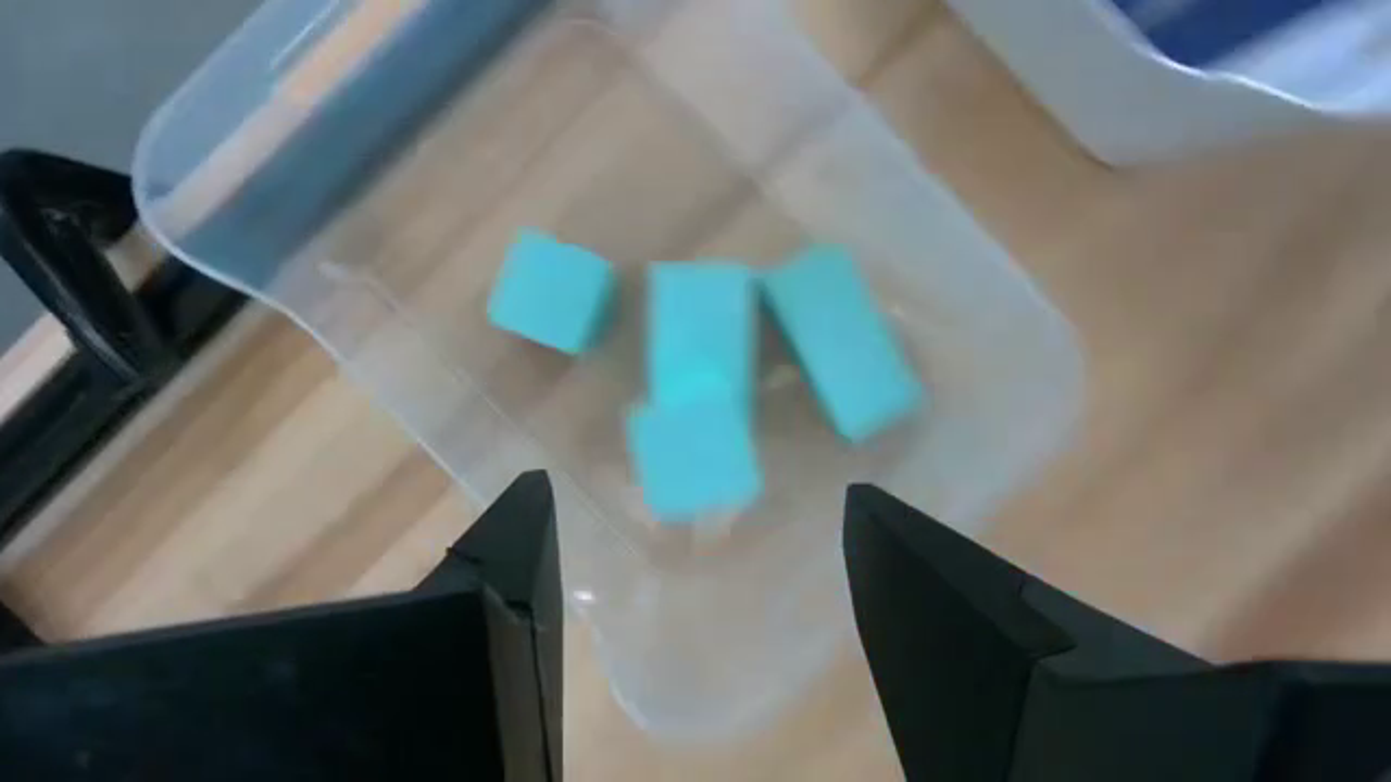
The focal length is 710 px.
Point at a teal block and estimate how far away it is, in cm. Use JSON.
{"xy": [553, 289], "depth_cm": 21.8}
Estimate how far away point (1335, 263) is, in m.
0.243
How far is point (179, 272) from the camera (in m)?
0.225
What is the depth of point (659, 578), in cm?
24.6
